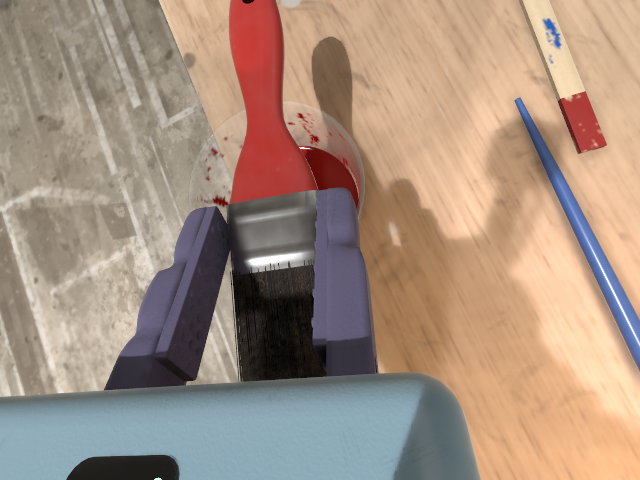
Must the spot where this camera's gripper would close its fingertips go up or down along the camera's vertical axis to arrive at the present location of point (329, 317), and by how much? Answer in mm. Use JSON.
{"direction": "down", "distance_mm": 29}

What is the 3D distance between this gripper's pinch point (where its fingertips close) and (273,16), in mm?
78

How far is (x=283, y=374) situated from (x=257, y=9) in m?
0.136

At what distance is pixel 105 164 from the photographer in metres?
1.268

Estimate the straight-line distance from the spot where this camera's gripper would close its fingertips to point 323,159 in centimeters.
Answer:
6.5

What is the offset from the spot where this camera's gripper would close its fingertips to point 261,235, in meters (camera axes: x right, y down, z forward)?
(-0.021, 0.010, 0.001)

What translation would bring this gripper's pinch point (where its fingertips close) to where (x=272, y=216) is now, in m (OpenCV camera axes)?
(-0.017, 0.003, 0.002)

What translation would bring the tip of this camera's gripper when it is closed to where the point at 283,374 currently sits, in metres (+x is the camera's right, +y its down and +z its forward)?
(-0.012, 0.056, -0.005)

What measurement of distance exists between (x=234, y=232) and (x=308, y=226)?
0.027 meters

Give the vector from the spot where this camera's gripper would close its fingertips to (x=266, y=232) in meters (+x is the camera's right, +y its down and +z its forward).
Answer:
(-0.019, 0.008, 0.001)

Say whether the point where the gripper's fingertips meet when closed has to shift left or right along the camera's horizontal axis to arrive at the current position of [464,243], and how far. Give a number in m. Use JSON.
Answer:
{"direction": "right", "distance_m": 0.076}

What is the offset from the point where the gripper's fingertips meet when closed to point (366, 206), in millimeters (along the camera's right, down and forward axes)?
(26, -8, 71)

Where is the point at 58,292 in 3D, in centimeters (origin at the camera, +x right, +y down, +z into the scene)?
(-95.6, 19.2, 124.3)

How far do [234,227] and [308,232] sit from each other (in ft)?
0.089

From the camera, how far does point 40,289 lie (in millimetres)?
1258

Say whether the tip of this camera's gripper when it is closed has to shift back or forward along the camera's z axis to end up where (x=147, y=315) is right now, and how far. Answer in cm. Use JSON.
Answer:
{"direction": "back", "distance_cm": 2.8}

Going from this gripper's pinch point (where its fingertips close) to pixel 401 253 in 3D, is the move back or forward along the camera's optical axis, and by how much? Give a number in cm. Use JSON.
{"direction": "forward", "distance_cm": 6.5}

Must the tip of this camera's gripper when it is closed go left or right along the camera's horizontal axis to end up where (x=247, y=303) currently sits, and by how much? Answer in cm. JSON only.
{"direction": "left", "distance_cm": 2.5}

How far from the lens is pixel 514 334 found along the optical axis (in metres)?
0.170

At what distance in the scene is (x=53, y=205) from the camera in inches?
50.76
